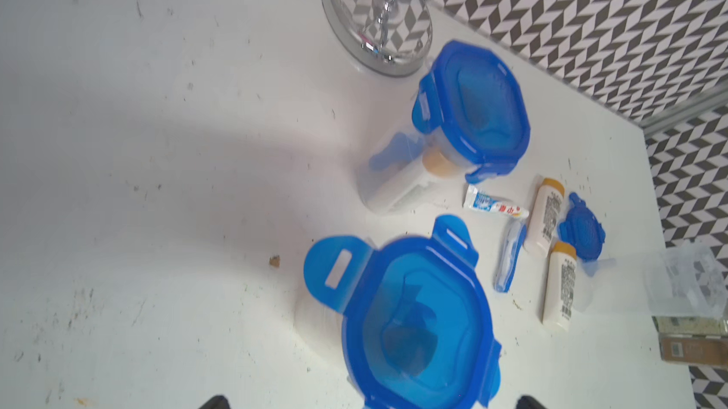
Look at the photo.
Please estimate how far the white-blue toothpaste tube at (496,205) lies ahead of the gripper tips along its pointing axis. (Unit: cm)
29.9
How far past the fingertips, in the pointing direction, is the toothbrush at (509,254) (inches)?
10.8
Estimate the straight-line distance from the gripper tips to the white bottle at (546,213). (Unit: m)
0.415
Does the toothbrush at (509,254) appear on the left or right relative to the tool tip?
right
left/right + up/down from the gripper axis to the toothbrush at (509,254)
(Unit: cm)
right 19.8, down 10.1
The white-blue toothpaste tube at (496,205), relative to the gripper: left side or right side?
right
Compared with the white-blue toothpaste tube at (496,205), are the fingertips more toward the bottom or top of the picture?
bottom
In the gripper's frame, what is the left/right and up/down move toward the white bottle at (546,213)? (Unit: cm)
right 26.0, down 6.4
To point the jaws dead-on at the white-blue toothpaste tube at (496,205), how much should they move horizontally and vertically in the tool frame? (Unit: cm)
right 17.9, down 4.5
